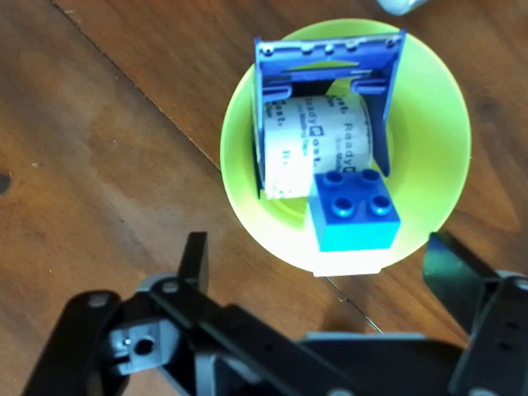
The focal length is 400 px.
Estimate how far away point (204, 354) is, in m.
0.093
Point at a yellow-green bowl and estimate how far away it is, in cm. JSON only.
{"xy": [429, 120], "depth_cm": 21.4}
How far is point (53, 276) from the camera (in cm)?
24.2
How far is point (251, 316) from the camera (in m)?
0.095
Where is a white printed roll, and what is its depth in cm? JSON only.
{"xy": [317, 125], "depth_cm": 17.8}
